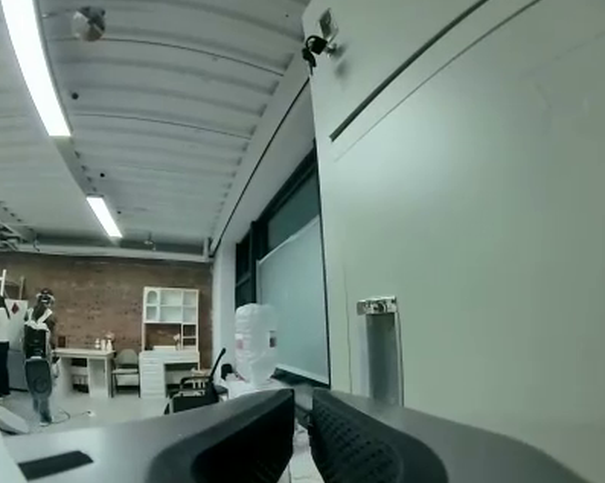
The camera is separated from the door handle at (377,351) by 0.153 metres.
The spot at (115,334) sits 3.269 metres from the camera.
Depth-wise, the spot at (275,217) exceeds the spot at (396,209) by 2.715 metres.
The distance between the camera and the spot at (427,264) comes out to 0.131 metres.
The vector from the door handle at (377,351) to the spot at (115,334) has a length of 4.910 metres.
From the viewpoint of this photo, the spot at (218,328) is 3.452 metres away.
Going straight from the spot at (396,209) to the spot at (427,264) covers 0.048 metres.
